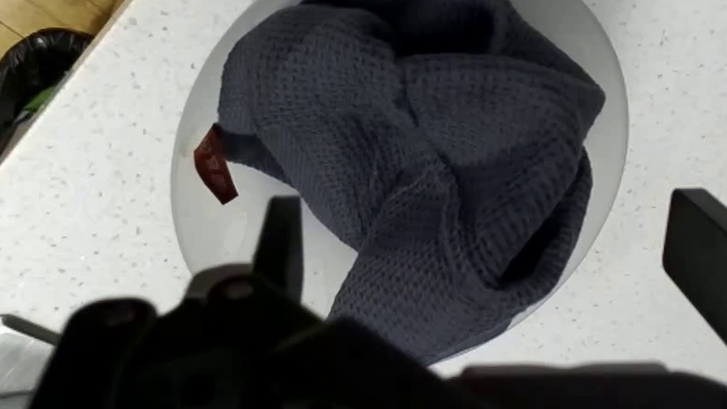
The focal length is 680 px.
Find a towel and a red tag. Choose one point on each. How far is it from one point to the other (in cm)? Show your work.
Towel: at (444, 141), depth ≈ 29.0 cm
Red tag: at (215, 167), depth ≈ 29.4 cm
Gap in the image plane ≈ 9.9 cm
Depth gap = 29.4 - 29.0 = 0.4 cm
Straight-line distance = √(gap in the image plane² + depth gap²) = √(9.9² + 0.4²) = 9.9 cm
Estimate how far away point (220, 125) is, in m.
0.297
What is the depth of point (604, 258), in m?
0.449
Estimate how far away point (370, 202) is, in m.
0.337
